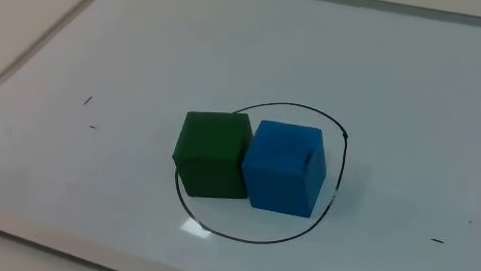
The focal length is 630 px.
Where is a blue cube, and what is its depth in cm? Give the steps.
Position in the image: (283, 168)
Opposite edges: (277, 211), (291, 124)
Apparent span = sqrt((291 - 277)^2 + (211 - 124)^2) = 88 px
Real span: about 6.8 cm
Distance from the camera = focal length * real span / apparent span = 630 * 6.8 / 88 = 48.7 cm
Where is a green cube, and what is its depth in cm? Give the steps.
Position in the image: (214, 138)
Opposite edges: (209, 197), (214, 113)
Apparent span = sqrt((214 - 209)^2 + (197 - 113)^2) = 84 px
Real span: about 6.7 cm
Distance from the camera = focal length * real span / apparent span = 630 * 6.7 / 84 = 50.2 cm
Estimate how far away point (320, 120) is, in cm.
56.1
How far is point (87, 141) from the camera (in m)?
0.57
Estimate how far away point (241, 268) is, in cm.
46.6
